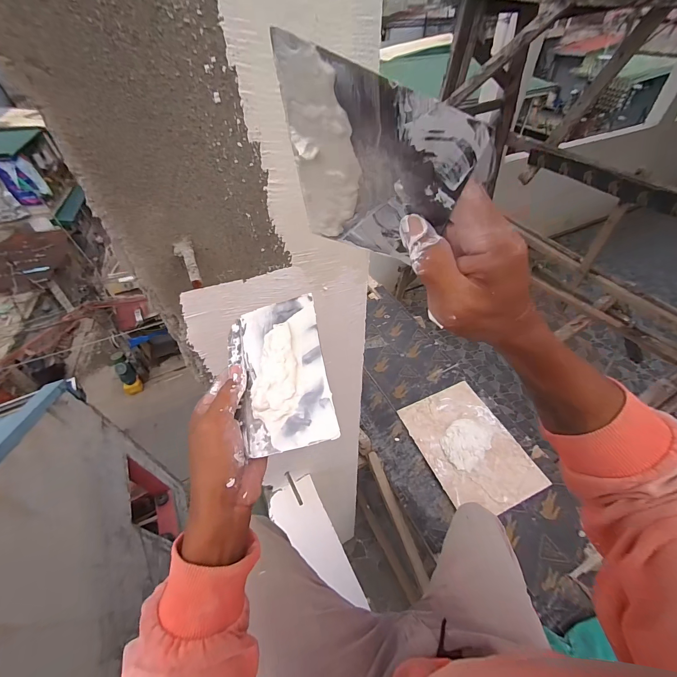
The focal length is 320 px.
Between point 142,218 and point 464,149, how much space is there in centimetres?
29.0

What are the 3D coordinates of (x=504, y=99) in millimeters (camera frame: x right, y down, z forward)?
(1038, -1494, 1971)

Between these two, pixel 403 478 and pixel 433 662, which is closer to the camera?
pixel 433 662

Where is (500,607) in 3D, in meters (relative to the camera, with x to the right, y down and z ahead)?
(0.272, 0.451, 0.529)

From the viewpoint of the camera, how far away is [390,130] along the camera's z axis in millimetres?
141

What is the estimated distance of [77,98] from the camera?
9.08 inches

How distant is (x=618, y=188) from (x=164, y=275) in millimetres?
2351

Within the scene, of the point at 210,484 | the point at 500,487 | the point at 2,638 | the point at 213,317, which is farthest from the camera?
the point at 2,638

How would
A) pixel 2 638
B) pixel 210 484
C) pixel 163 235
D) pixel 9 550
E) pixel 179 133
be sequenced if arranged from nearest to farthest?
pixel 210 484 < pixel 179 133 < pixel 163 235 < pixel 2 638 < pixel 9 550

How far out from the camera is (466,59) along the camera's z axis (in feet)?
5.437

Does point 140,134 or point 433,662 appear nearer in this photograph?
point 140,134

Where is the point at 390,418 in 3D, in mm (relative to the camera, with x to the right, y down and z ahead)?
(227, 347, 1374)

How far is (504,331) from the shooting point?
212mm

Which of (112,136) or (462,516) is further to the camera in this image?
(462,516)

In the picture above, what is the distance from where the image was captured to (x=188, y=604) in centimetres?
24.0

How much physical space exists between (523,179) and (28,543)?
143.33 inches

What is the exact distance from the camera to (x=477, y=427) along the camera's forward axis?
1.298 m

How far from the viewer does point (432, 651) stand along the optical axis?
1.438ft

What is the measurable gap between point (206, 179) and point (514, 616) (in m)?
0.773

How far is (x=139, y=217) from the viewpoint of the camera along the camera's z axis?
295 millimetres

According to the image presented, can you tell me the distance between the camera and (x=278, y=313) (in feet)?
1.045

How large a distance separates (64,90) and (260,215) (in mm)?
172

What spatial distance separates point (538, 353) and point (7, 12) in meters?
0.409
